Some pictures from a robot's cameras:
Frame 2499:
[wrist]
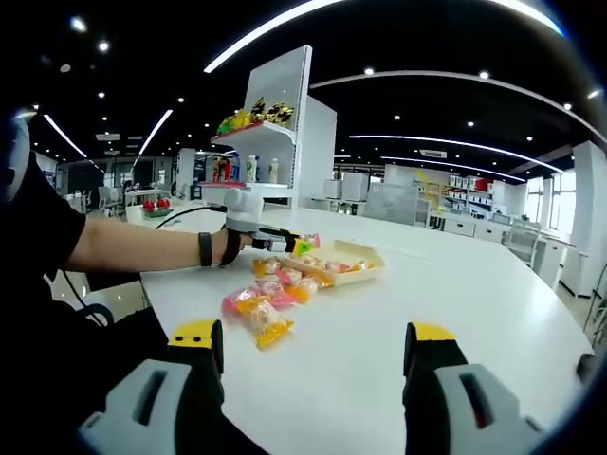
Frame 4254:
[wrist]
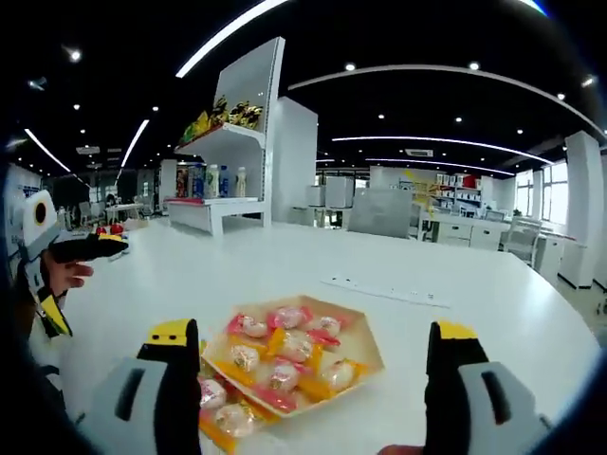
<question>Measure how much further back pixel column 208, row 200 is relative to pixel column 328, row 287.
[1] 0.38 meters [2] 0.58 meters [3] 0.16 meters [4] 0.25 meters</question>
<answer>1</answer>
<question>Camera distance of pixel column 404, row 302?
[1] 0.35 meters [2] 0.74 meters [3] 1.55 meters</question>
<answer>1</answer>
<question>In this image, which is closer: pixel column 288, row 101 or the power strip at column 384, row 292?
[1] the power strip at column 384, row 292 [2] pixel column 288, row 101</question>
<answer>1</answer>
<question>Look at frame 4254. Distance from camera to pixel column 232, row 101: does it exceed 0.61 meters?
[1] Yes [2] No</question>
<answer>1</answer>
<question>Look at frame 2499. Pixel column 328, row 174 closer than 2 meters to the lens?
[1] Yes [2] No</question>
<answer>2</answer>
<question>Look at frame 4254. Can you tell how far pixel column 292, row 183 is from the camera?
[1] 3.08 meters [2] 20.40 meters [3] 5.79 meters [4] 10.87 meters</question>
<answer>1</answer>
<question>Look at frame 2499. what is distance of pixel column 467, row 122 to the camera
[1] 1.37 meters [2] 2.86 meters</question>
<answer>2</answer>
